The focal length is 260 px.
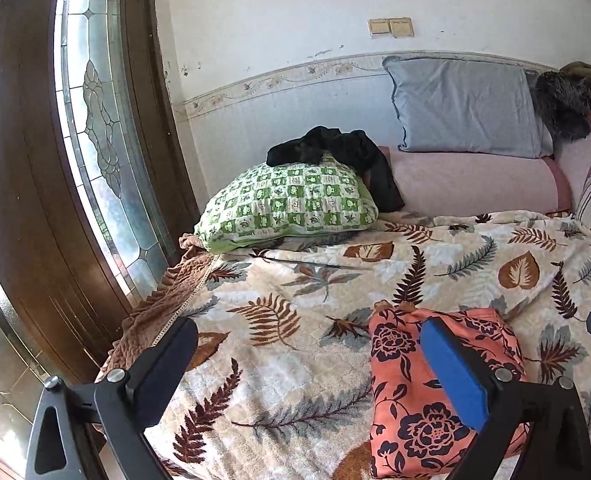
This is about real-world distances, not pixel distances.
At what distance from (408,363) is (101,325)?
0.972 m

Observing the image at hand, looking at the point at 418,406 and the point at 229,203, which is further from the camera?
the point at 229,203

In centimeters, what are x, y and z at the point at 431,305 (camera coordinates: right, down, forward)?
(26.4, 12.8, 45.6)

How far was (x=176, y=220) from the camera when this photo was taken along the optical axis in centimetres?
117.3

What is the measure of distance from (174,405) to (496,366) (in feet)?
1.603

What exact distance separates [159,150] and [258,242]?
734 millimetres

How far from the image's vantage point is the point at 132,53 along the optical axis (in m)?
0.788

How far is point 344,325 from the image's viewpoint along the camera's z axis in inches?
17.59

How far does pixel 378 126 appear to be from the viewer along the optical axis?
93.2 centimetres

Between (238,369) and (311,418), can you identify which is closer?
(311,418)

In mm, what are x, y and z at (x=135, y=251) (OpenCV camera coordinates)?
(-663, 45, 943)

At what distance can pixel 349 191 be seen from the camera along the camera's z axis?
0.690 metres

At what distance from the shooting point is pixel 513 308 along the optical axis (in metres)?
0.366

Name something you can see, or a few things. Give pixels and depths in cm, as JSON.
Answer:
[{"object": "green checked pillow", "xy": [290, 205], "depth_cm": 69.7}, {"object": "black garment", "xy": [342, 153], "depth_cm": 79.7}, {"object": "grey pillow", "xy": [462, 107], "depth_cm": 69.0}]

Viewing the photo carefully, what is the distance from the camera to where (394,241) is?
681 mm

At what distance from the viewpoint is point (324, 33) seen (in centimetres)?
81.6

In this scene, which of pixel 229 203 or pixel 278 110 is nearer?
pixel 229 203

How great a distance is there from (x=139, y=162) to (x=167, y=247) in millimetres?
410
